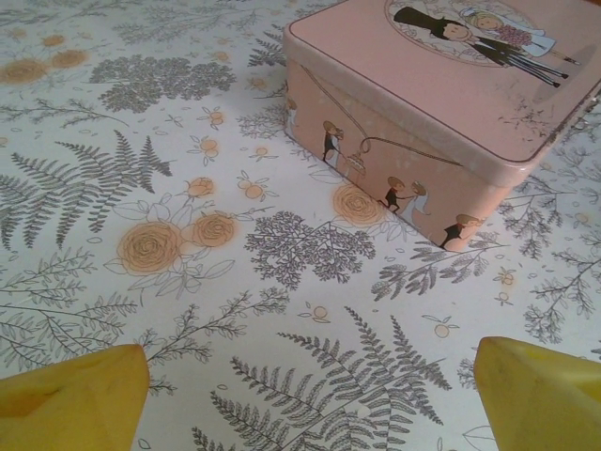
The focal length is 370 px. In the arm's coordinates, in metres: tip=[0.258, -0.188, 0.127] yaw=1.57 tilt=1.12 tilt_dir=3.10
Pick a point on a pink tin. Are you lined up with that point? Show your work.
Pink tin: pixel (441, 102)
Spot straight below the gripper: (289, 432)
Offset right in the image: about 0.079 m
Offset up in the image: about 0.152 m
Image right, in the arm's axes = (cos(yaw), sin(yaw)) = (cos(1.57), sin(1.57)) = (0.001, 1.000)
Image up, in the arm's axes = (-sin(yaw), cos(yaw)) = (-1.000, 0.001)
Move = offset right * image right + offset up * image up = 0.079 * (0.001, 1.000) + 0.152 * (-1.000, 0.001) = (-0.152, 0.079) m
New position = tip + move = (0.258, -0.188) + (-0.152, 0.079) = (0.106, -0.109) m
Distance to move = sqrt((-0.152)^2 + 0.079^2) = 0.171 m
Lined up (within 0.02 m)? 0.171 >= 0.02, so no
